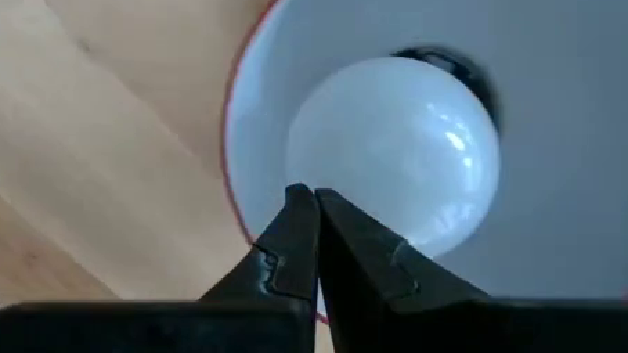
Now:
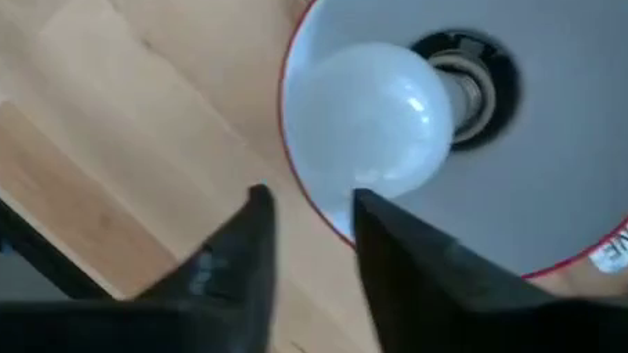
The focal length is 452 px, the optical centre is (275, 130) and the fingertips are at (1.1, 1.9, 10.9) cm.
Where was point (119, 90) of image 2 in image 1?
[47, 101]
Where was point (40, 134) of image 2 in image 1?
out of view
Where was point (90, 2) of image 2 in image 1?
out of view
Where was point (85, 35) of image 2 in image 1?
[2, 32]
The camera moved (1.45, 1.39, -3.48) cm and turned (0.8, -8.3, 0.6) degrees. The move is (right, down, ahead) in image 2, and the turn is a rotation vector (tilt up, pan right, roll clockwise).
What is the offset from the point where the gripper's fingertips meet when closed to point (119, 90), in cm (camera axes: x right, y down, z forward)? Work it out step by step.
Match in image 1: (47, 101)
Lens distortion: small
With the camera's turn undone = (47, 101) rotated by (-0.8, 8.3, -0.6) degrees = (124, 111)
Shift in y = 111 - 90 = 21 px
Pixels from centre = 111 - 130 = -19 px
Depth = (focal length × move down - pixels from centre × move ahead) / shift = (452 × 1.39 - (-19) × (-3.48)) / 21 = (628.28 - 66.12) / 21 = 562.16 / 21 = 26.8 cm
Right of the camera = (x - centre x) × depth / focal length = (119 - 275) × 26.8 / 452 = -9.2 cm
Down from the camera = (y - centre y) × depth / focal length = (90 - 130) × 26.8 / 452 = -2.4 cm
From the fingertips = (right, down, depth) - fingertips = (-9.2, -2.4, 26.8) - (1.1, 1.9, 10.9) = (-10.3, -4.3, 15.9) cm
Between the fingers? no
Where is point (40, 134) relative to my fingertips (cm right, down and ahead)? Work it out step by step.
Match in image 1: out of view, so can't triangulate
Depth by eye ≈ 27.4 cm
Right of the camera ≈ -14.4 cm
Down from the camera ≈ 0.2 cm
From the fingertips = (right, down, depth) - fingertips = (-14.4, 0.2, 27.4) - (1.1, 1.9, 10.9) = (-15.5, -1.7, 16.5) cm
Between the fingers? no
